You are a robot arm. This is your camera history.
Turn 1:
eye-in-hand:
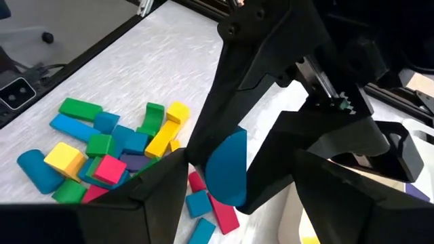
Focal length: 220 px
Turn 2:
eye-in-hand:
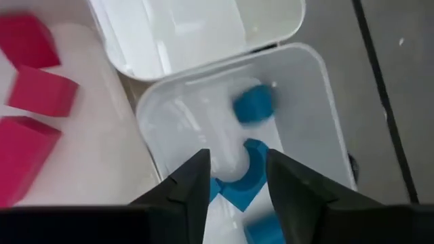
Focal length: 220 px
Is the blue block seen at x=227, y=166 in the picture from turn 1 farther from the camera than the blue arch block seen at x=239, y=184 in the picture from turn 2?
No.

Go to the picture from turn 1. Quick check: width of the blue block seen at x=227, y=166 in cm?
1.9 centimeters.

